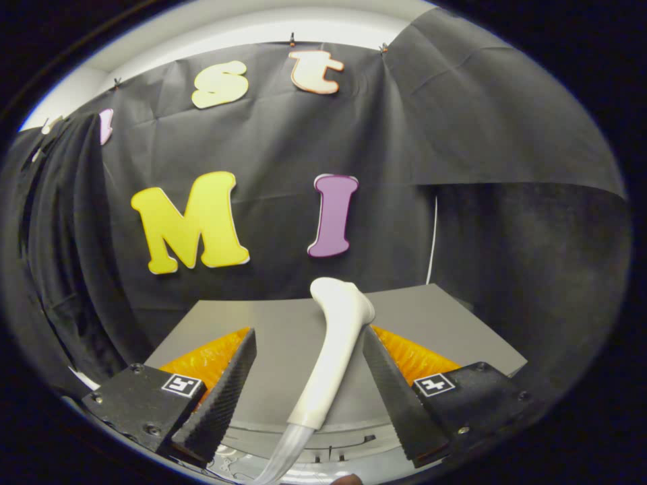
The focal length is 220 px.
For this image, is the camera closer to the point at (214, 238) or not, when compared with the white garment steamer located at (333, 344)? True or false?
False
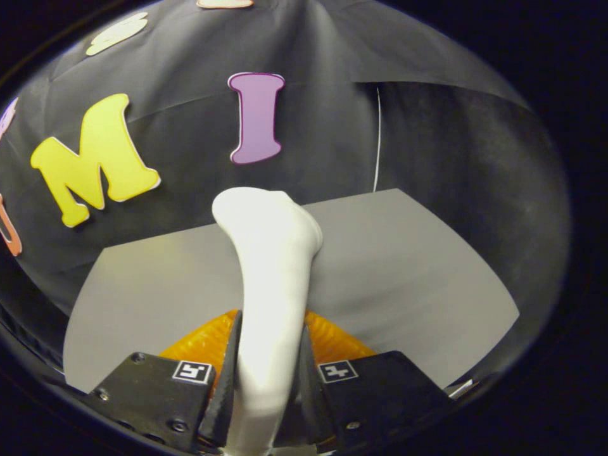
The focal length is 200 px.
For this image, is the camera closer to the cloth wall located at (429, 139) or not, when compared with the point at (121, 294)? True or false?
False
